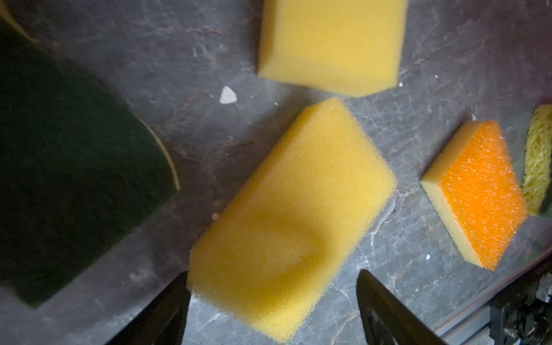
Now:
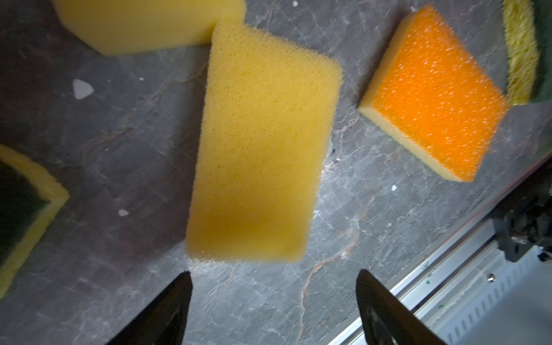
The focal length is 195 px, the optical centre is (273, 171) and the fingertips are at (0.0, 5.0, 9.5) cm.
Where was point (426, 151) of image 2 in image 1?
[466, 234]
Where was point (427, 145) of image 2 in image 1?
[470, 229]
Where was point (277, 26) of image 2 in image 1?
[384, 96]
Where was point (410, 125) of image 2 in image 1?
[463, 209]
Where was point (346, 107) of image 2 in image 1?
[412, 177]
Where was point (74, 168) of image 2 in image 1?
[192, 162]
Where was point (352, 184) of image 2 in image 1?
[399, 244]
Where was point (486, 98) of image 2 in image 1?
[515, 203]
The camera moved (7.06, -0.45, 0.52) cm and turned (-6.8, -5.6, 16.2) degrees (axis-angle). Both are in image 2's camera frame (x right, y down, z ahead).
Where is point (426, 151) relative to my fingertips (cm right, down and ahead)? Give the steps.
Same point in image 1: (466, 234)
Lens distortion: small
Without the rotation = (466, 234) rotated by (6.8, 5.6, -16.2) degrees = (512, 151)
Disparity in x = 512 - 426 = 86 px
Pixels from centre = 512 - 273 = 239 px
Depth = (focal length · move right - pixels from centre · move ahead) / disparity = (195 · 7.06 - 239 · 0.52) / 86 = (1376.7 - 124.28) / 86 = 1252.42 / 86 = 14.6 cm
Right of the camera = (x - centre x) · depth / focal length = (426 - 273) · 14.6 / 195 = 11.5 cm
Down from the camera = (y - centre y) · depth / focal length = (151 - 171) · 14.6 / 195 = -1.5 cm
Offset = (right, down, depth) - fingertips = (11.5, -1.5, 14.6) - (0.0, 5.0, 9.5) = (11.5, -6.5, 5.1) cm
Would the fingertips close on that exact spot? no
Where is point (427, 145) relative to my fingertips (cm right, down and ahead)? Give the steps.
Same point in image 1: (470, 229)
Lens distortion: small
Without the rotation = (470, 229) rotated by (6.8, 5.6, -16.2) degrees = (516, 145)
Disparity in x = 516 - 427 = 89 px
Pixels from centre = 516 - 273 = 243 px
Depth = (focal length · move right - pixels from centre · move ahead) / disparity = (195 · 7.06 - 243 · 0.52) / 89 = (1376.7 - 126.36) / 89 = 1250.34 / 89 = 14.0 cm
Right of the camera = (x - centre x) · depth / focal length = (427 - 273) · 14.0 / 195 = 11.1 cm
Down from the camera = (y - centre y) · depth / focal length = (145 - 171) · 14.0 / 195 = -1.9 cm
Offset = (right, down, depth) - fingertips = (11.1, -1.9, 14.0) - (0.0, 5.0, 9.5) = (11.1, -6.9, 4.5) cm
Would the fingertips close on that exact spot? no
